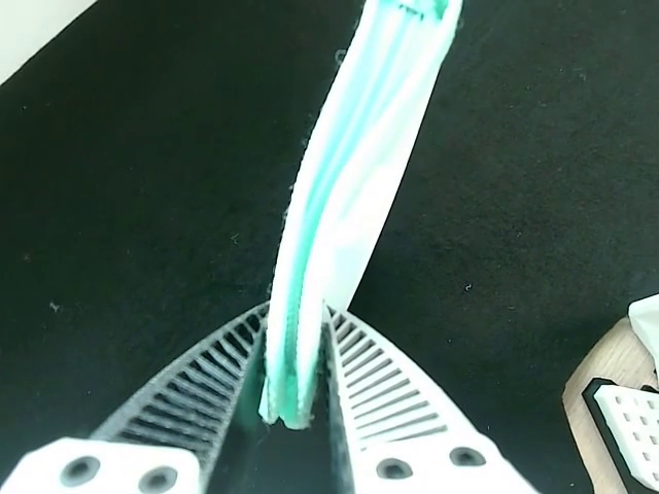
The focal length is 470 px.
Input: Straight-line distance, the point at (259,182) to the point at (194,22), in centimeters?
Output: 14.6
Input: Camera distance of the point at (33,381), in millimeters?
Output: 318
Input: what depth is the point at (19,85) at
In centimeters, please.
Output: 36.9
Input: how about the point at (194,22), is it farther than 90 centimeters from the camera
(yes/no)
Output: no
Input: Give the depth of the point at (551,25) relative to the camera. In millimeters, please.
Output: 348
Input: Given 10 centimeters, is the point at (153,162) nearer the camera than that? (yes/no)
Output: no
